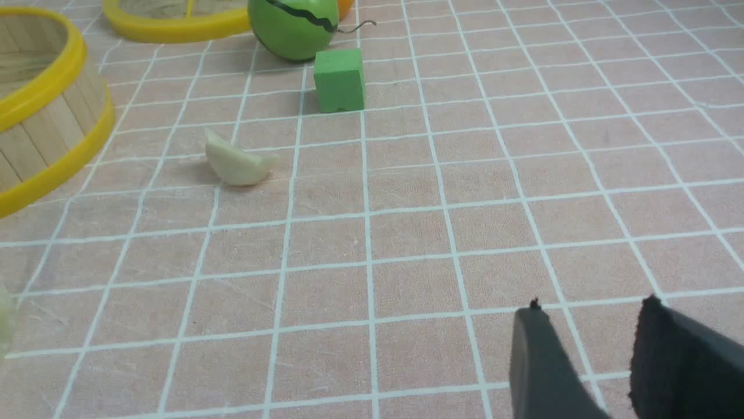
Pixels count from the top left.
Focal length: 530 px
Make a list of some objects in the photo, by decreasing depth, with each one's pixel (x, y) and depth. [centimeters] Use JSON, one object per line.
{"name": "green cube", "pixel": [339, 75], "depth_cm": 39.1}
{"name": "yellow wooden basket", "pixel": [57, 112], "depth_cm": 35.8}
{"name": "pale yellow object", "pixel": [235, 167], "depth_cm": 34.5}
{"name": "pale yellow object", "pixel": [7, 311], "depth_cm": 27.8}

